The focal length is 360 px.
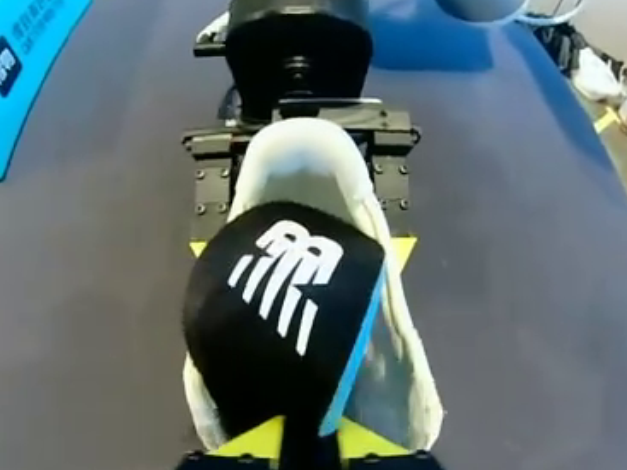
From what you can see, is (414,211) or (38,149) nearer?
(414,211)

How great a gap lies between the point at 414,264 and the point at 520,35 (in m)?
0.397

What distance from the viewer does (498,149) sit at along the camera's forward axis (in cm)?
28.4

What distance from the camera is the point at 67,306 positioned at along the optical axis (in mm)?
216

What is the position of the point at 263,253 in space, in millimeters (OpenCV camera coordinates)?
(-16, 6, 118)

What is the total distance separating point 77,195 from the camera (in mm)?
254

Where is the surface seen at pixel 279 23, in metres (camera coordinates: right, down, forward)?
(-0.013, -0.086, 0.128)

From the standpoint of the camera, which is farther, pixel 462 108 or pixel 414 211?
pixel 462 108

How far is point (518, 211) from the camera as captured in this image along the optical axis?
0.850ft

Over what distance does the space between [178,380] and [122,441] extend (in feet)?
0.198

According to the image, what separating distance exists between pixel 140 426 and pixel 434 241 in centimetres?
23.3

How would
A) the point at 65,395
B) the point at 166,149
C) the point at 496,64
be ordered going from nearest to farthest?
the point at 65,395, the point at 166,149, the point at 496,64

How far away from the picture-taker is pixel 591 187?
0.911ft

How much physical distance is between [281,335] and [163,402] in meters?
0.140

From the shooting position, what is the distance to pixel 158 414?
0.624 ft

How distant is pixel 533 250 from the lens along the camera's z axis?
0.245m

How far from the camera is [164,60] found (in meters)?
0.322

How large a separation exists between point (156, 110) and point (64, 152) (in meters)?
0.098

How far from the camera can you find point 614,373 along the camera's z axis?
203 mm

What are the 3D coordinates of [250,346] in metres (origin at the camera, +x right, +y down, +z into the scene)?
(-0.020, 0.035, 0.109)

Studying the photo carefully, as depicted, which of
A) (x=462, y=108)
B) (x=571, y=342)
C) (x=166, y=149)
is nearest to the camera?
(x=571, y=342)

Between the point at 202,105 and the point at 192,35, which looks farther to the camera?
the point at 192,35
